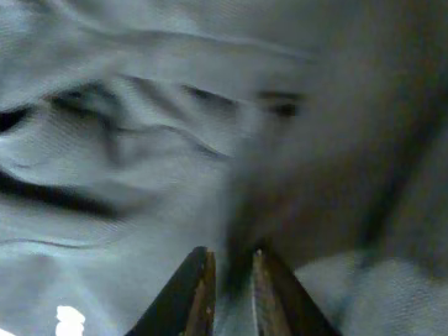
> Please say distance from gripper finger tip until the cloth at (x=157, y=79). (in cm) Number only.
5.5
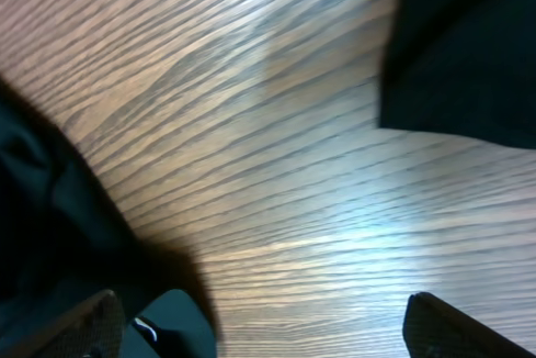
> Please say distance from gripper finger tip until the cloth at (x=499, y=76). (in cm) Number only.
12.1
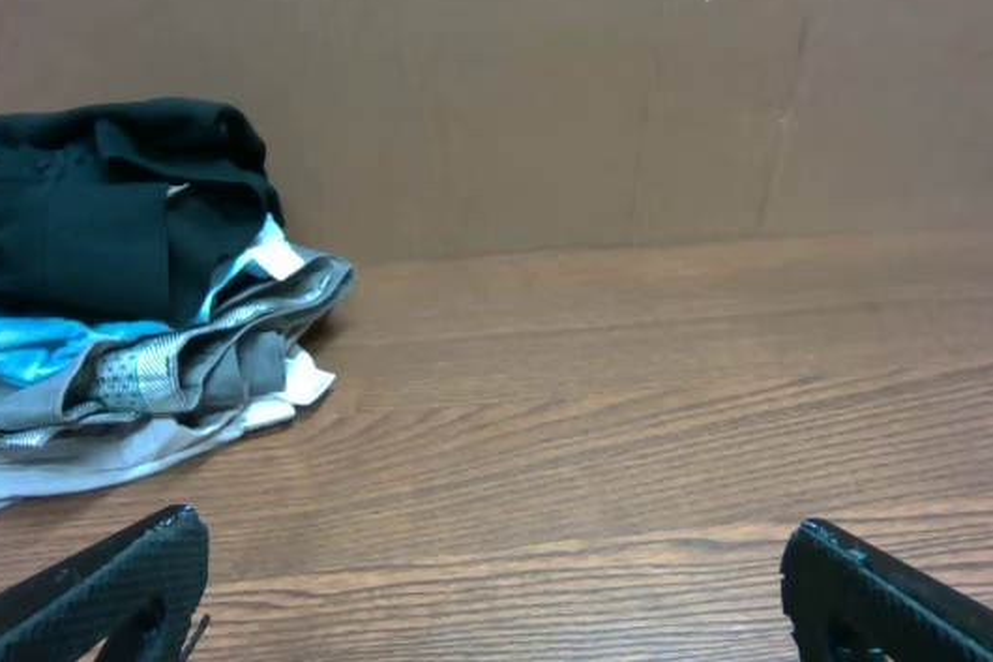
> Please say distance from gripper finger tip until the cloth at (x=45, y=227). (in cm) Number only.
32.9
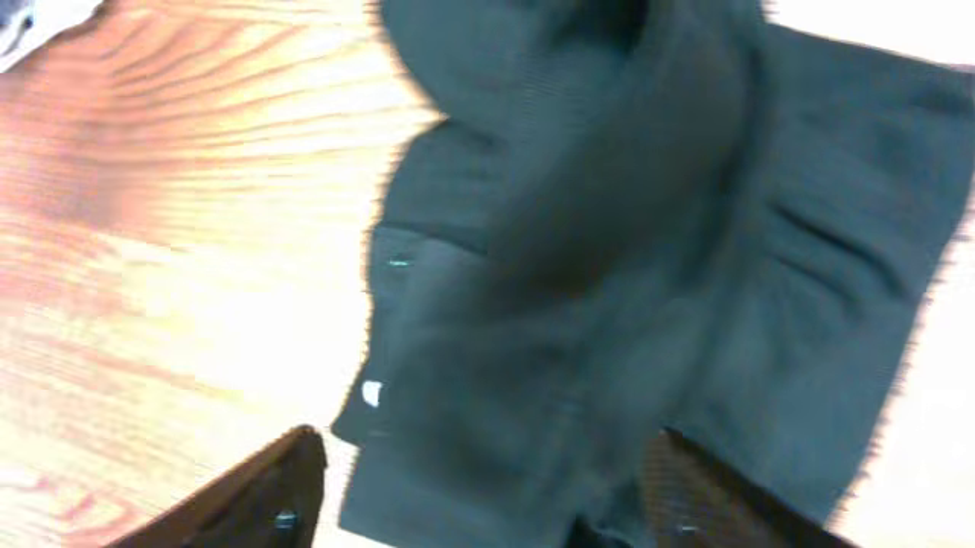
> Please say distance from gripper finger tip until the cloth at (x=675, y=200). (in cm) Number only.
12.8
